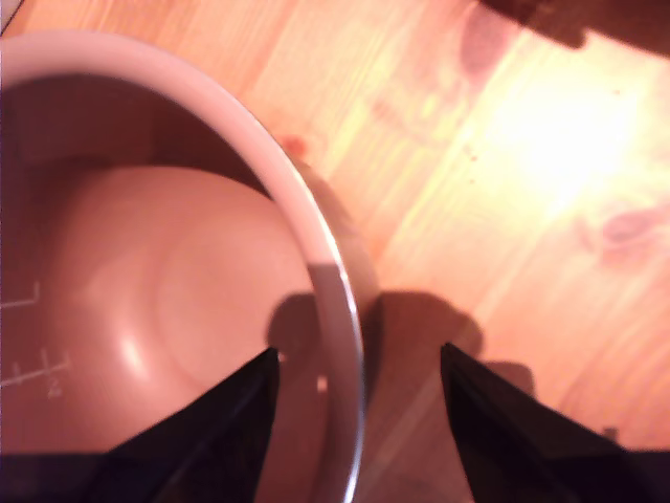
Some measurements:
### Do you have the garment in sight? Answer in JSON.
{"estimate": false}

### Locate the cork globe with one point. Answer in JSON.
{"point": null}

